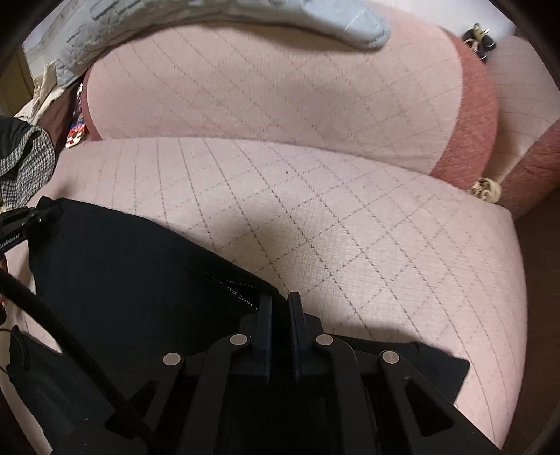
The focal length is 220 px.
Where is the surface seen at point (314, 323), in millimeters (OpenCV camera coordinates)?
(17, 37, 90)

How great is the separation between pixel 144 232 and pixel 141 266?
3.6cm

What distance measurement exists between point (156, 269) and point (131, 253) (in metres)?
0.033

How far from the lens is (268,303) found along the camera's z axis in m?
0.107

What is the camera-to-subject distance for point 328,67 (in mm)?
159

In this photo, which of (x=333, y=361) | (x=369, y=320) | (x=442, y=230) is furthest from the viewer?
(x=442, y=230)

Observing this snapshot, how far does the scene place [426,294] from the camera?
0.481ft

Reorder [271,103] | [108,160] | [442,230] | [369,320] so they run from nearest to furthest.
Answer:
[369,320], [442,230], [271,103], [108,160]

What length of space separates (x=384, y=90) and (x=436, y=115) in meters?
0.067

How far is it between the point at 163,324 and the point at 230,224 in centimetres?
9.7

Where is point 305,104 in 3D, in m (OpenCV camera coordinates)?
(0.031, -0.149, 0.200)

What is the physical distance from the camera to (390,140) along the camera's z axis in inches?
8.01

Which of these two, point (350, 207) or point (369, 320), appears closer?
point (369, 320)

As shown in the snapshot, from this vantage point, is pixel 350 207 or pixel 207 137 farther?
pixel 207 137

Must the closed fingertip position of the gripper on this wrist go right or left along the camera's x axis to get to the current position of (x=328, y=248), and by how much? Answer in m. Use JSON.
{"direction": "right", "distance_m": 0.040}

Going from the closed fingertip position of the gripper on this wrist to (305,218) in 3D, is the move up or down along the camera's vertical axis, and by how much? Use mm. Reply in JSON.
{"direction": "up", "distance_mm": 55}

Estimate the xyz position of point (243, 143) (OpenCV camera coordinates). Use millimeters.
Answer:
(-42, -122, 247)

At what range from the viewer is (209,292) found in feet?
0.465

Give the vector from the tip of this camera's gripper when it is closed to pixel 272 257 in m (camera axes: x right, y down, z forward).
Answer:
(-0.004, -0.024, 0.035)

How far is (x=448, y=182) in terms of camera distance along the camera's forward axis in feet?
0.702

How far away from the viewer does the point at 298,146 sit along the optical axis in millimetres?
240

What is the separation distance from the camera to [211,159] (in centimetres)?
22.7

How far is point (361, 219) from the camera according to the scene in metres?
0.181

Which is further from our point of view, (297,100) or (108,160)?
(108,160)

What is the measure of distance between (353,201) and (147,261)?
190 mm

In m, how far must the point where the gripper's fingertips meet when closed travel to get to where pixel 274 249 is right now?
0.049

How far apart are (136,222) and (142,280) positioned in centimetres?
6.6
